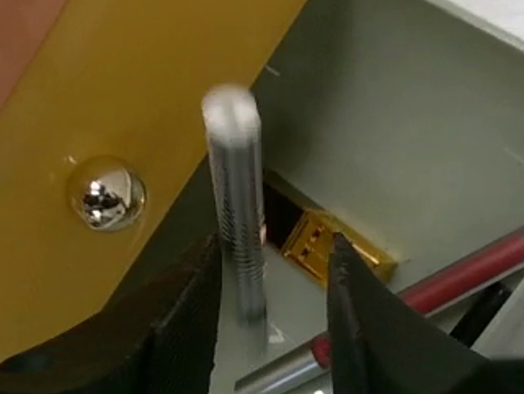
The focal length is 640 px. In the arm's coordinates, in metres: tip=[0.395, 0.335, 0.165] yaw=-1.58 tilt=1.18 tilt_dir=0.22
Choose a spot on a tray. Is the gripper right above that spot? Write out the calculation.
Tray: pixel (464, 103)
Where the gripper would land: (418, 281)
Gap right in the picture ≈ 0.025 m
Gap up in the picture ≈ 0.061 m
Picture right, in the arm's axes = (cos(yaw), sin(yaw)) = (cos(-1.58), sin(-1.58)) = (-0.009, -1.000)
Picture up, in the arm's axes = (-sin(yaw), cos(yaw)) = (1.000, -0.009)
Move = gap right × picture right + gap up × picture up = 0.025 × (-0.009, -1.000) + 0.061 × (1.000, -0.009) = (0.061, -0.026) m
Target = tip + move = (0.395, 0.335) + (0.061, -0.026) = (0.456, 0.309) m
Length of the move = √(0.061² + (-0.026)²) = 0.066 m
Lined up (within 0.02 m)? 0.066 ≥ 0.02, so no
